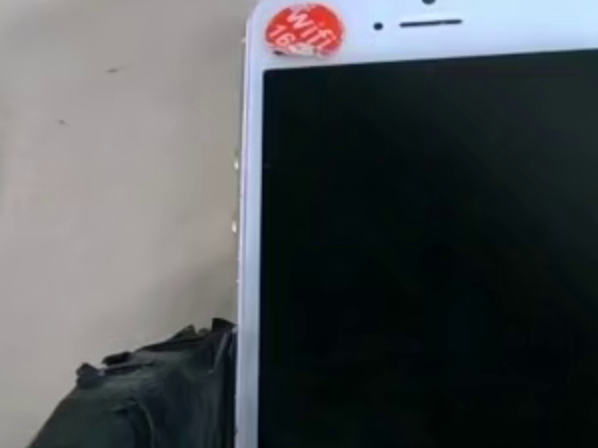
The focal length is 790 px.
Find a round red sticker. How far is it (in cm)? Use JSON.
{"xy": [307, 29], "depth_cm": 12.5}
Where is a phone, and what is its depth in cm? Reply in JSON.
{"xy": [463, 385], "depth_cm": 9.7}
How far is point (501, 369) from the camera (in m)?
0.10
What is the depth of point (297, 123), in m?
0.12
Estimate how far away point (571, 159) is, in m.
0.11
